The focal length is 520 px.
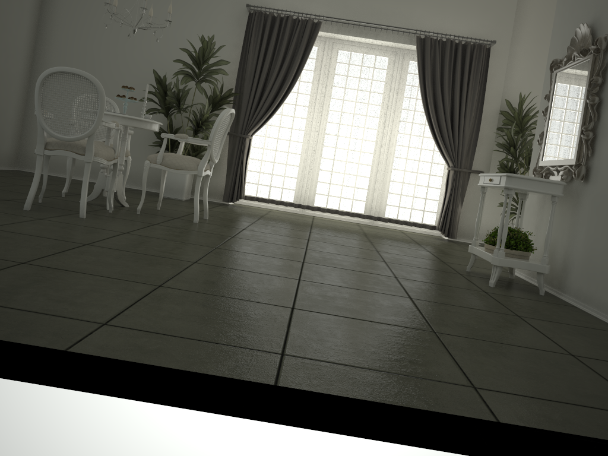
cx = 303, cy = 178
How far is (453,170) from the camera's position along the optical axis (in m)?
6.69

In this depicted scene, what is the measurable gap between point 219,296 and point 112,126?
223 cm

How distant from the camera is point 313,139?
278 inches

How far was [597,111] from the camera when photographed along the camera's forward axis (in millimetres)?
3600

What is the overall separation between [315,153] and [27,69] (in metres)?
4.10

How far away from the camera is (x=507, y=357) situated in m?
2.03

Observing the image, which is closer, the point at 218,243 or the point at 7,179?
the point at 218,243

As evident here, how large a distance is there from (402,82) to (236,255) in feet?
14.7

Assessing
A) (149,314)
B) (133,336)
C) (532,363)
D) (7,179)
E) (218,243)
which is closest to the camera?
(133,336)

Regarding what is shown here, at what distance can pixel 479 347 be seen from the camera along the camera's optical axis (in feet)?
6.93

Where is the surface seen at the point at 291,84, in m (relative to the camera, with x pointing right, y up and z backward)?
(-0.17, 1.25, -6.95)

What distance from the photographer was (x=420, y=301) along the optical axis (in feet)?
9.25

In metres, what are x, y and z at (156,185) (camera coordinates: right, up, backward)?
(-2.02, -0.10, -7.18)

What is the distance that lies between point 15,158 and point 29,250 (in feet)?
17.6

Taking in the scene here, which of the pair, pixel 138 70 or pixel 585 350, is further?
pixel 138 70

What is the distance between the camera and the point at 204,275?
261cm

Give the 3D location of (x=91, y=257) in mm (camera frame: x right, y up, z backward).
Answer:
(-1058, -396, -2612)

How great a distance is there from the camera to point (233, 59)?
7.13 meters

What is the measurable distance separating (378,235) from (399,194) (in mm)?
1094

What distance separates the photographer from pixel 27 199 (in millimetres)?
3809

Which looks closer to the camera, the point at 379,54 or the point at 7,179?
the point at 7,179

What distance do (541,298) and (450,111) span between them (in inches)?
147

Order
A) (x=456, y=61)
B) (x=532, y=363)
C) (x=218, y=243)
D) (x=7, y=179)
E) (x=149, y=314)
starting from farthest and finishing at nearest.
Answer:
(x=456, y=61) → (x=7, y=179) → (x=218, y=243) → (x=532, y=363) → (x=149, y=314)
